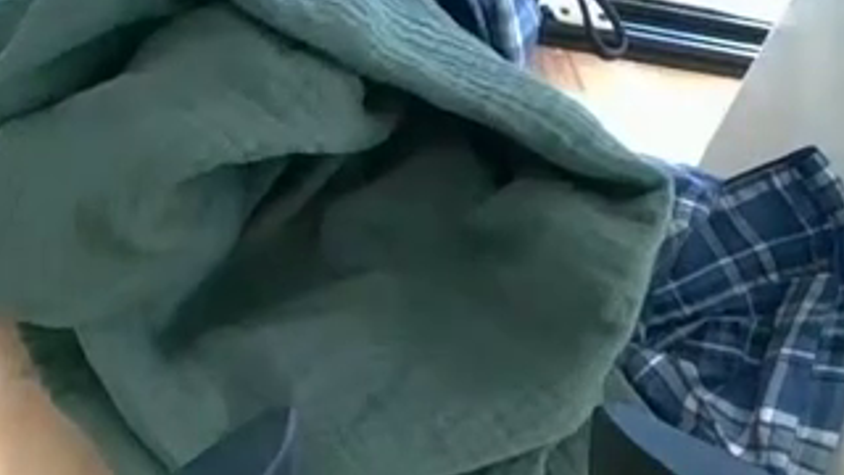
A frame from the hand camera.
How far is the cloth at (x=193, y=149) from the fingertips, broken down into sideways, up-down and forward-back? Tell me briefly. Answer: Roughly 6.0 cm left, 1.1 cm up and 13.5 cm forward.
